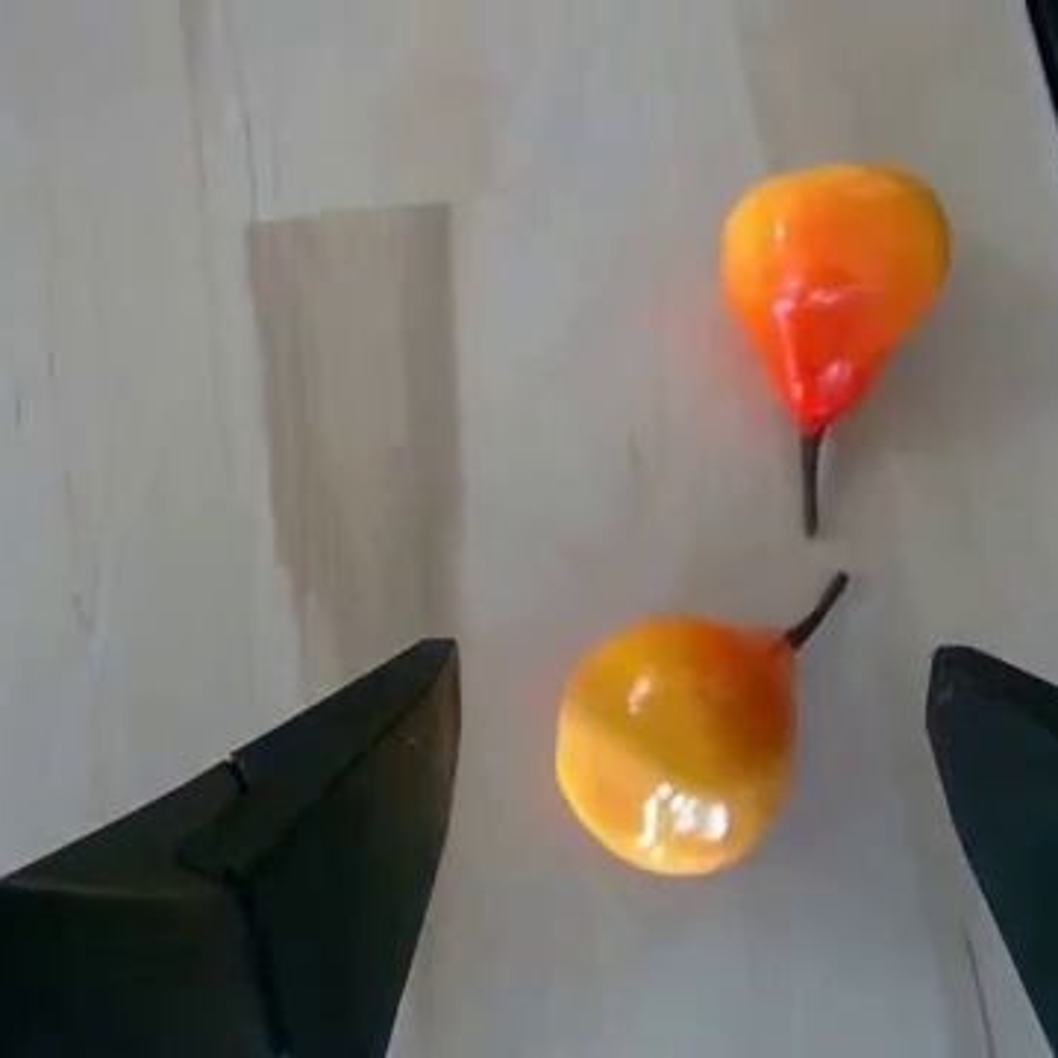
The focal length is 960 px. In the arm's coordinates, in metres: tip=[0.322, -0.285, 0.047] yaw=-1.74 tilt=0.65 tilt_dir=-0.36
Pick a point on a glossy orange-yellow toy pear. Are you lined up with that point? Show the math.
Glossy orange-yellow toy pear: pixel (677, 718)
Going straight down, the gripper lands at: (692, 705)
Gap right in the picture ≈ -0.002 m
Gap up in the picture ≈ -0.001 m
Picture right, in the arm's axes = (cos(yaw), sin(yaw)) = (cos(-1.74), sin(-1.74)) = (-0.168, -0.986)
Picture up, in the arm's axes = (-sin(yaw), cos(yaw)) = (0.986, -0.168)
Move = gap right × picture right + gap up × picture up = -0.002 × (-0.168, -0.986) + (-0.001) × (0.986, -0.168) = (-0.001, 0.002) m
Target = tip + move = (0.322, -0.285) + (-0.001, 0.002) = (0.321, -0.283) m
Distance to move = √((-0.001)² + 0.002²) = 0.002 m
Lined up (within 0.02 m)? 0.002 < 0.02, so yes
